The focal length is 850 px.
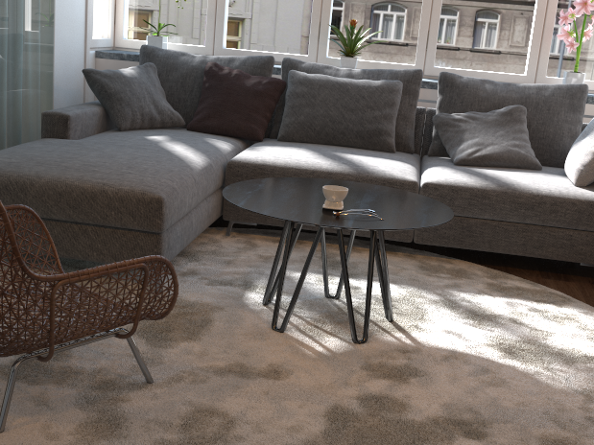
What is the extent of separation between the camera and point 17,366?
2164 millimetres

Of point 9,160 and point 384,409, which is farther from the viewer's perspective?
point 9,160

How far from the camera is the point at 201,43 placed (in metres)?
62.6

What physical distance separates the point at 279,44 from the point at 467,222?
191ft

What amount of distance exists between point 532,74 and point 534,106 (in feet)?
2.25

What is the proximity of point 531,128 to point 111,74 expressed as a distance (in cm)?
234

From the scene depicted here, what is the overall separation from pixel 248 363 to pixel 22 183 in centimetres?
126

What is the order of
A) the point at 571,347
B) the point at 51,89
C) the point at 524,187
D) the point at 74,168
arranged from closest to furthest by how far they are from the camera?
1. the point at 571,347
2. the point at 74,168
3. the point at 524,187
4. the point at 51,89

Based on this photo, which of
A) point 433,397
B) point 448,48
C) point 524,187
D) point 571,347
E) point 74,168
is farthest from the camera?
point 448,48

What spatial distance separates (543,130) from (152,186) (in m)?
2.39

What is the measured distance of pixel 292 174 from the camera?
164 inches

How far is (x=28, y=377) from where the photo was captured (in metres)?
2.49

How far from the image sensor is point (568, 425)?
2.52 metres

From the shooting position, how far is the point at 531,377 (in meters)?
2.85

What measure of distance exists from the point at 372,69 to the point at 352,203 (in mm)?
2076

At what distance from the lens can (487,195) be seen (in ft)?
13.3

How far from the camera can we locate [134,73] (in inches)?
190

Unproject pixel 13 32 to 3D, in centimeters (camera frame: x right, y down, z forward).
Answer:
(-144, -97, 430)

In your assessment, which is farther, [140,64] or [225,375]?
[140,64]

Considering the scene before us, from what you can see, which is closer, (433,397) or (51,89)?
(433,397)

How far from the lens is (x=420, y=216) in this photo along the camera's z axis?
9.79 ft

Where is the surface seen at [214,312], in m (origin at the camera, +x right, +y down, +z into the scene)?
(-0.31, 0.34, 3.18)

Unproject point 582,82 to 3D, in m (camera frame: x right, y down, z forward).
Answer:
(1.70, -0.83, 5.14)
